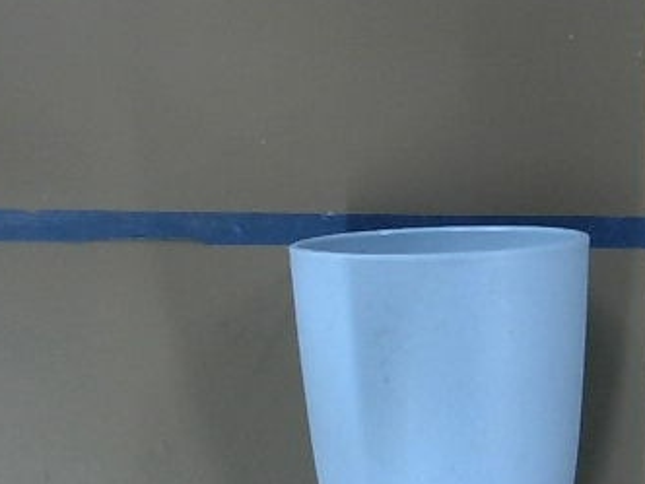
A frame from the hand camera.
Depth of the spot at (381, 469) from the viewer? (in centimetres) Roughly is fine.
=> 22 centimeters.
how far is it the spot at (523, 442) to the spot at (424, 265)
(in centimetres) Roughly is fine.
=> 5 centimeters.
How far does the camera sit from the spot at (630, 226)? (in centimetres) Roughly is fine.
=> 28 centimeters.
